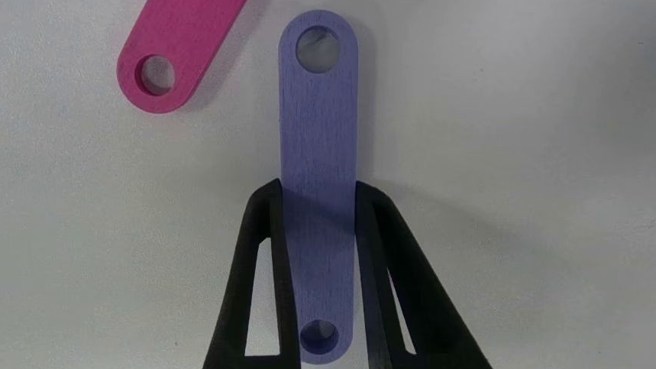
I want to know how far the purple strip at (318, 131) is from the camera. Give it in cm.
10.8
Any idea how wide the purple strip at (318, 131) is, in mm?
16
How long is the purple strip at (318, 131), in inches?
3.3
